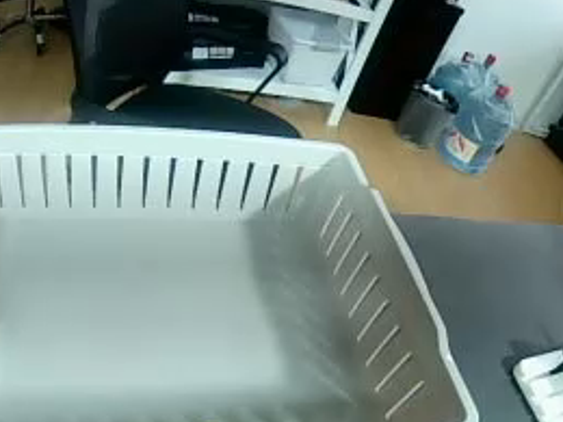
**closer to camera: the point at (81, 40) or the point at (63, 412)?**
the point at (63, 412)

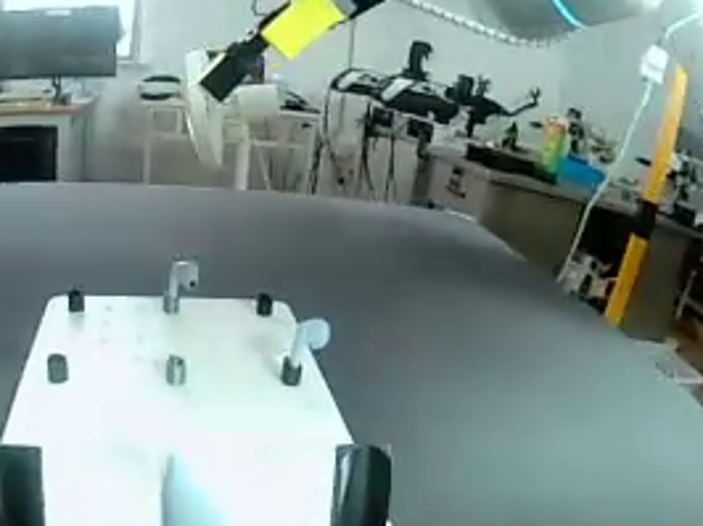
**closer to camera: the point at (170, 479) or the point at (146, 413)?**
the point at (170, 479)

